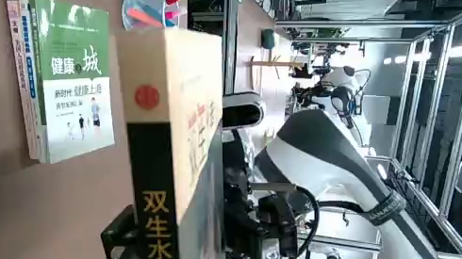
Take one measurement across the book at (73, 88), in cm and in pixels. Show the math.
Physical size ≈ 23.7 cm
Edges: (67, 3), (79, 153)
Size in the image = √((79 − 67)² + (153 − 3)²) = 150 px
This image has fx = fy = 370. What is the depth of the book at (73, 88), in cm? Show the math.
Depth = focal length × physical size / size in the image = 370 × 23.7 / 150 = 58.5 cm
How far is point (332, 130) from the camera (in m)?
0.44
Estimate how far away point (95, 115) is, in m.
0.66
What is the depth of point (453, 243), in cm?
179.0
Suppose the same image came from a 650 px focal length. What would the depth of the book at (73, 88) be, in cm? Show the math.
Depth = focal length × physical size / size in the image = 650 × 23.7 / 150 = 102.7 cm
